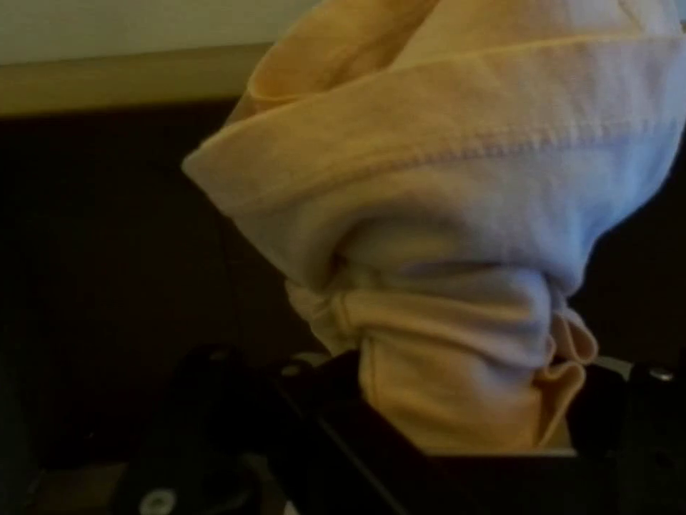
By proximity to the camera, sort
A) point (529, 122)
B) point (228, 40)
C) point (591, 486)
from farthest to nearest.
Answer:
point (228, 40)
point (529, 122)
point (591, 486)

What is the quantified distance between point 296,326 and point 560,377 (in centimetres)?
36.3

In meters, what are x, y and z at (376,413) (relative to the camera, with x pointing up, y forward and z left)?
(-0.029, 0.098, -0.006)

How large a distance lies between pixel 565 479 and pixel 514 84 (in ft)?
0.26

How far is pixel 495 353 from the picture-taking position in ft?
0.41

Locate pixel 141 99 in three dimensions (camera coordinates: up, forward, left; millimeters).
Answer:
(48, 159, 62)

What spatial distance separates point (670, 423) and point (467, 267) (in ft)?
0.16

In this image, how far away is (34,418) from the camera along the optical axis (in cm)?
43.0

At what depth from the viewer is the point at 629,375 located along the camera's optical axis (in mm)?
122

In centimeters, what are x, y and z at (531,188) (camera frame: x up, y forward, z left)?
(1.5, 11.6, -4.2)

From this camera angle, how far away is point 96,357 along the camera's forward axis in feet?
1.60

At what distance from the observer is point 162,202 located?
1.412 ft

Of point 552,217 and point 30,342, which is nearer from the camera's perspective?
point 552,217

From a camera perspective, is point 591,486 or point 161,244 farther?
point 161,244

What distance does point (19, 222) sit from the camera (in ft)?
1.40

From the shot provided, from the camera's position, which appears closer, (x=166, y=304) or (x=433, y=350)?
(x=433, y=350)

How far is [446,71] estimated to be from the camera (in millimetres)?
111

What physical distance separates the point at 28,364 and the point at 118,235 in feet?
0.42

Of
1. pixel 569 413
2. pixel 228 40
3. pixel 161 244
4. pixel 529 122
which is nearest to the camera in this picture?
pixel 529 122

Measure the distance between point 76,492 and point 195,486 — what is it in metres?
0.44

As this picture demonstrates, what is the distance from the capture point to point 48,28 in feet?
1.25

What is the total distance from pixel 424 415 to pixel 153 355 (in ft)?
1.37

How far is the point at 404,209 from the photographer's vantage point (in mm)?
116
